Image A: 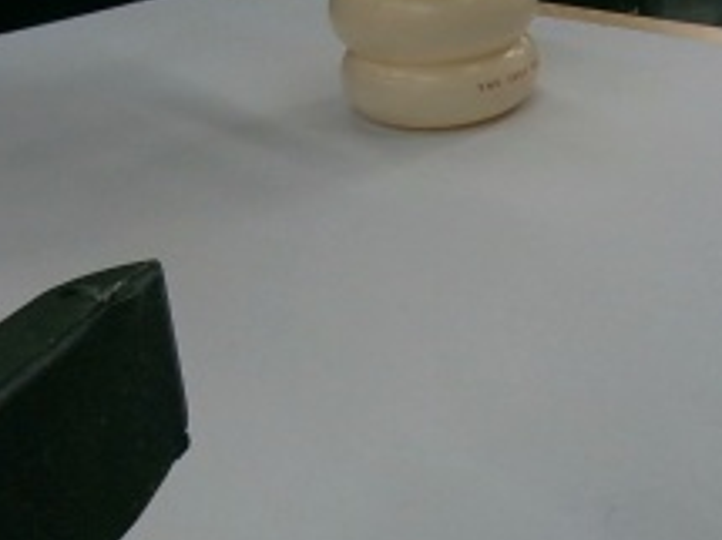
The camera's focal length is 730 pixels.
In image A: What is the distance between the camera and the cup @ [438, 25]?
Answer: About 33.3 cm
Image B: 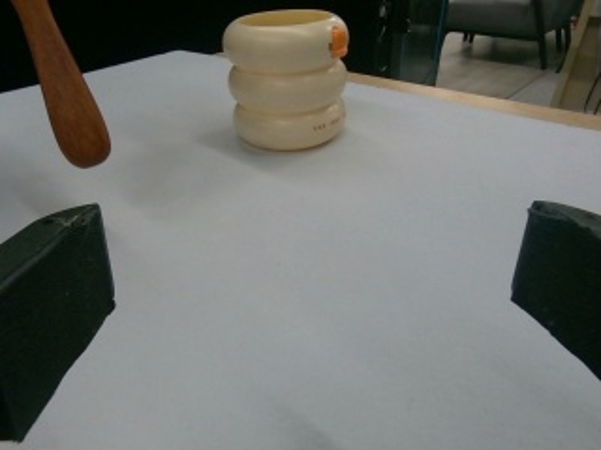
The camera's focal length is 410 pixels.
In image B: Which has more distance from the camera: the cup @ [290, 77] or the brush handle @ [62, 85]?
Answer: The cup
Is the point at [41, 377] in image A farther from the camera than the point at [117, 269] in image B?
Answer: No
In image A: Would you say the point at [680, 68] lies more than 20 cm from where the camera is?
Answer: Yes
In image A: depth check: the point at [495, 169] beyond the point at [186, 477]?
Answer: Yes
